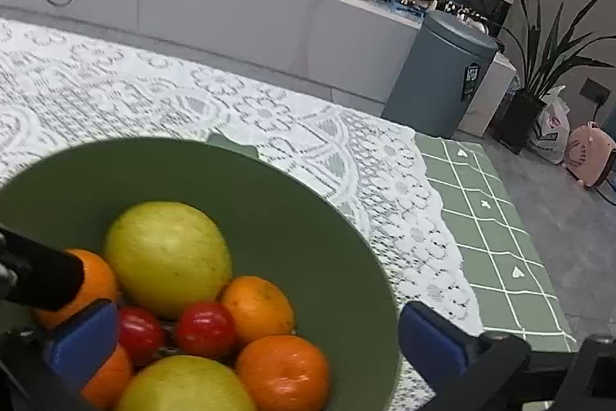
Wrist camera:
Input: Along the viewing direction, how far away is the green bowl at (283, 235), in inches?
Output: Roughly 10.8 inches.
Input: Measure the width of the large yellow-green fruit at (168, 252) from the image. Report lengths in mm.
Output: roughly 58 millimeters
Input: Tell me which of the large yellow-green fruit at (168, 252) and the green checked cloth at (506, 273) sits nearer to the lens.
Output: The closer one is the large yellow-green fruit.
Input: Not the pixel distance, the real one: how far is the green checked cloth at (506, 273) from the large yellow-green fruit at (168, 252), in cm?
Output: I get 31.8 centimeters.
